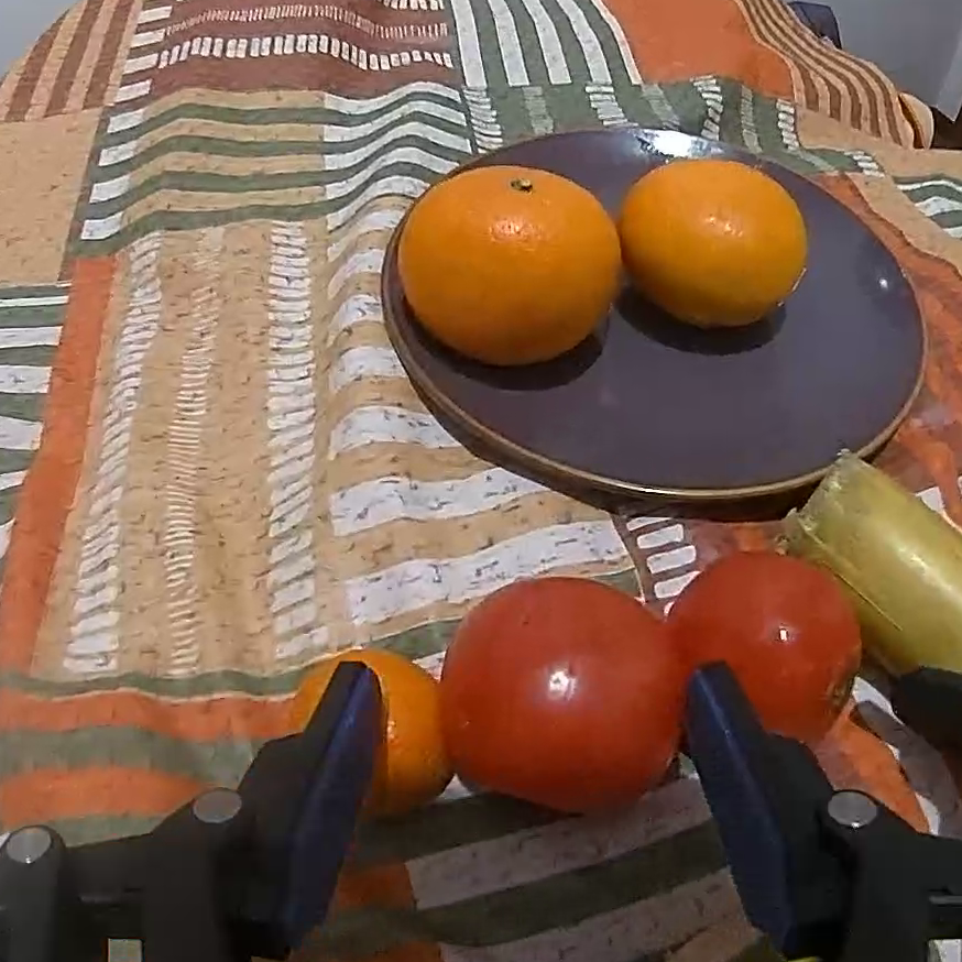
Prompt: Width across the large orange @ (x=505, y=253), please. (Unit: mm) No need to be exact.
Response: 66

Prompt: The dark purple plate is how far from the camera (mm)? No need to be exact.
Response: 200

